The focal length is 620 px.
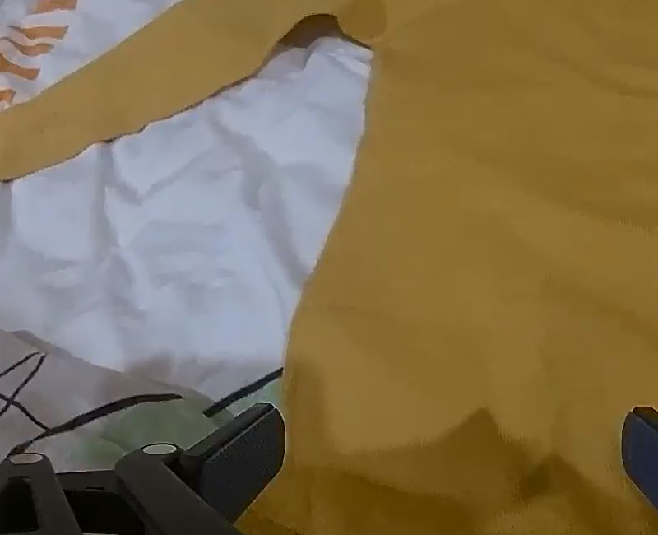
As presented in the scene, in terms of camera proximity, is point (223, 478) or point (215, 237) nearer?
point (223, 478)

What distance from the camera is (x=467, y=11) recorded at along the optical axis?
0.373 meters

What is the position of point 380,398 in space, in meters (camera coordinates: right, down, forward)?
(0.019, 0.052, 0.238)

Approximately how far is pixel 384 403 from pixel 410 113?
166 millimetres

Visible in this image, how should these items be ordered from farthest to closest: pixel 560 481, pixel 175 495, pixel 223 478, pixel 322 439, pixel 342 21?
pixel 342 21
pixel 322 439
pixel 560 481
pixel 223 478
pixel 175 495

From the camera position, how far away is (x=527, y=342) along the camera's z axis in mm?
233

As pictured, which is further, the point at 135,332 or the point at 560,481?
the point at 135,332

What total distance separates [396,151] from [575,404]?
0.161 m

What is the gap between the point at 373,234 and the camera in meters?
0.284

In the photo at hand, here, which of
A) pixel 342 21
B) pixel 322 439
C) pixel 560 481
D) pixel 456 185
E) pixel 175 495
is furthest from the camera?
pixel 342 21

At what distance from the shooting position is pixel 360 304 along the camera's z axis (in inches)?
10.36

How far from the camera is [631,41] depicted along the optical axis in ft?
1.066

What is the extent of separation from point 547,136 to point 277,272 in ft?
0.497

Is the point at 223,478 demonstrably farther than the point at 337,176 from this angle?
No

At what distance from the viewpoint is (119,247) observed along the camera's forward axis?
0.332 meters

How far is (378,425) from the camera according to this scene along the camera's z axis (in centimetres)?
23.2

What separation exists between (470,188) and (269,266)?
0.103m

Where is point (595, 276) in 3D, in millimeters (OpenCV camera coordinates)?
(112, 4, 241)

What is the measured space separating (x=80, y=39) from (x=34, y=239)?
0.219 meters

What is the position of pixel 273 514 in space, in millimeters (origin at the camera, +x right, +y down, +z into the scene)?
(-24, 92, 218)

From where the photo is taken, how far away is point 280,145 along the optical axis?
339mm

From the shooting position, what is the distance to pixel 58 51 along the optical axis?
0.481m

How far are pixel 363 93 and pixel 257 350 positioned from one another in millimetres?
166
